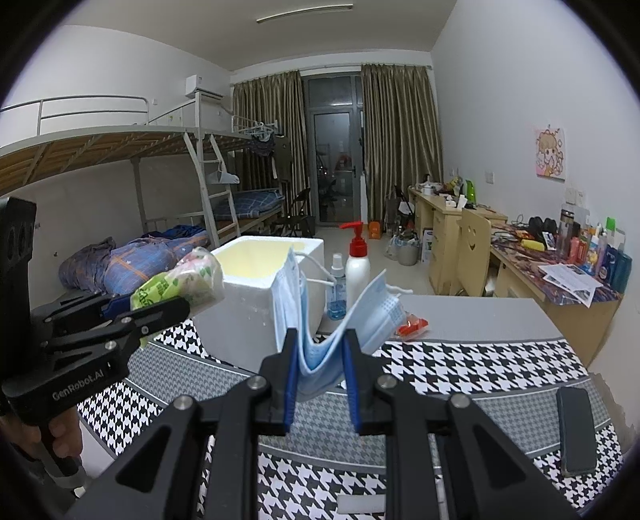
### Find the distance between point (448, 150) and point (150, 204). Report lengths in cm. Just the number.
382.1

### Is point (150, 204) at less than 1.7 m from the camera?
no

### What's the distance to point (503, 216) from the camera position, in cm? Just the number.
148.2

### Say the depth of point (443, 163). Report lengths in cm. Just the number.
302.2

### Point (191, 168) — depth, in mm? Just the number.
2780

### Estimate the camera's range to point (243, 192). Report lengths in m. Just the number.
3.627

